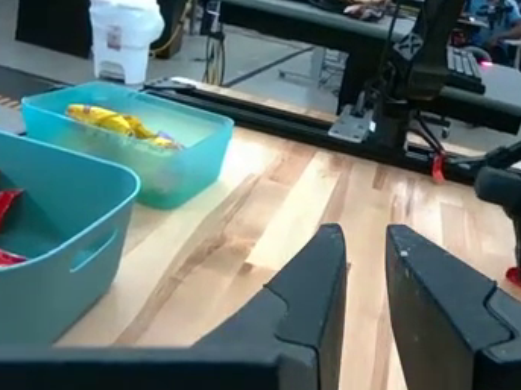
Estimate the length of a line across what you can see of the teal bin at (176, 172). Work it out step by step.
Physical span ≈ 19.5 cm
Edges: (24, 113), (219, 171)
Span in pixels = √((219 − 24)² + (171 − 113)²) = 203 px
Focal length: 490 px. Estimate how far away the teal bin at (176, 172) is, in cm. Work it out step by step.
Distance from the camera = focal length × physical span ÷ span in pixels = 490 × 19.5 ÷ 203 = 47.1 cm
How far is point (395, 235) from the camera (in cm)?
9.9
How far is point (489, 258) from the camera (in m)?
0.51
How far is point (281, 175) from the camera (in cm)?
60.3
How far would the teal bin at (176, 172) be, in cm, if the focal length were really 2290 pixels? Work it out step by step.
Distance from the camera = focal length × physical span ÷ span in pixels = 2290 × 19.5 ÷ 203 = 220.0 cm
